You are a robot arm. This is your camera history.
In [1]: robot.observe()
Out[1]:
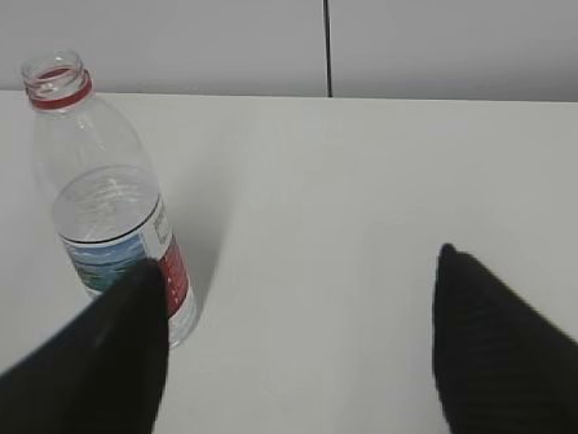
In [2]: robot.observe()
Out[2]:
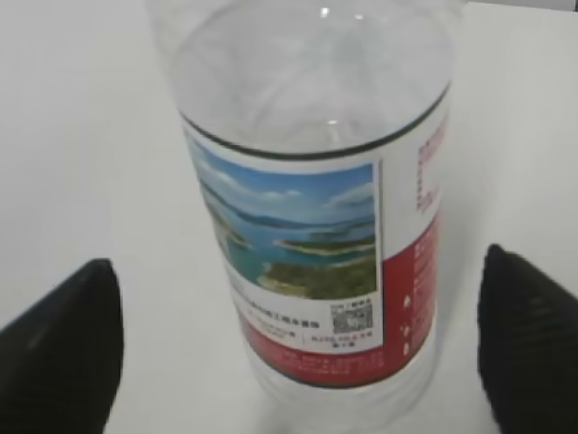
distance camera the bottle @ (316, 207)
I'd say 13.3 centimeters.
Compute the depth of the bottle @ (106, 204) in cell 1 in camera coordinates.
About 35.8 centimeters.
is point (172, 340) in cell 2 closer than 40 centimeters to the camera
Yes.
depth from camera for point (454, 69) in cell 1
The camera is 61.8 centimeters from point (454, 69) in cell 1.
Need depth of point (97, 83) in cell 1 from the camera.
68.0 centimeters.
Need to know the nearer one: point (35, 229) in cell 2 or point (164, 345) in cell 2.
That would be point (164, 345) in cell 2.
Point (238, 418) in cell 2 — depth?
I'd estimate 22.0 centimeters.
